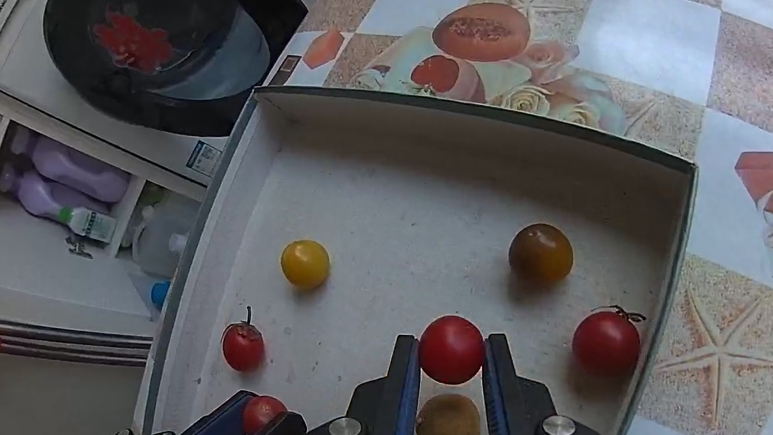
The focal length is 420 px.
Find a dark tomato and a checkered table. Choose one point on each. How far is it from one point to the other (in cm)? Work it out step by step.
Dark tomato: at (540, 253), depth: about 13.7 cm
Checkered table: at (763, 67), depth: about 13.8 cm
Difference across the image: about 14.3 cm
Depth difference = 13.8 - 13.7 = 0.1 cm
Distance = sqrt(difference across the image^2 + depth difference^2) = sqrt(14.3^2 + 0.1^2) = 14.3 cm
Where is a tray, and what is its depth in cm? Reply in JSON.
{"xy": [459, 175], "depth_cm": 17.5}
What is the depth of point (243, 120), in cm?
19.4
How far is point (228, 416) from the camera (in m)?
0.150
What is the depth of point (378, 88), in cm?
20.7
